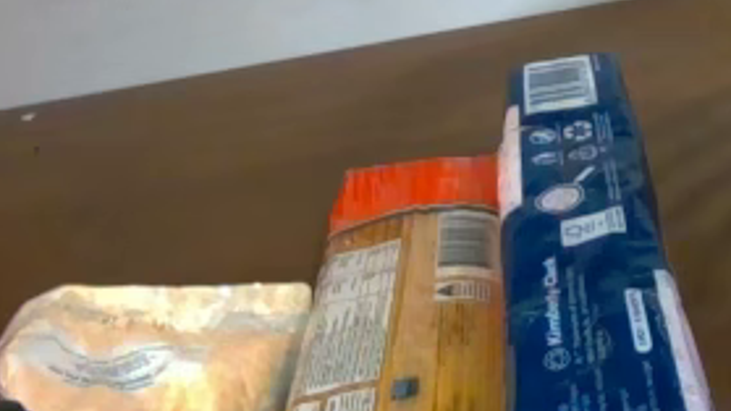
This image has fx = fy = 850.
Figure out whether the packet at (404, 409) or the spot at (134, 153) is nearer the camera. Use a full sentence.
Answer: Between the packet at (404, 409) and the spot at (134, 153), the nearer to the camera turns out to be the packet at (404, 409).
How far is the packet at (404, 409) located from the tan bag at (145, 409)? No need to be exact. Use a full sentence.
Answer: The vector from the packet at (404, 409) to the tan bag at (145, 409) has a length of 0.10 metres.
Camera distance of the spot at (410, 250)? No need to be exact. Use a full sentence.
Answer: The estimated depth of the spot at (410, 250) from the camera is 0.37 metres.
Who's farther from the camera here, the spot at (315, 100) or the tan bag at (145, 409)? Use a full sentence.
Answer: Between the spot at (315, 100) and the tan bag at (145, 409), the object deeper in the scene is the spot at (315, 100).
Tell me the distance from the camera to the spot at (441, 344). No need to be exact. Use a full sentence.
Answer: The range from the camera to the spot at (441, 344) is 0.32 metres.
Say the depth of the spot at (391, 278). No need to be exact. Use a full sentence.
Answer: The camera is separated from the spot at (391, 278) by 0.36 metres.
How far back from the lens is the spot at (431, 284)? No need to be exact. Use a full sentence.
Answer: The photo places the spot at (431, 284) at a depth of 0.35 metres.
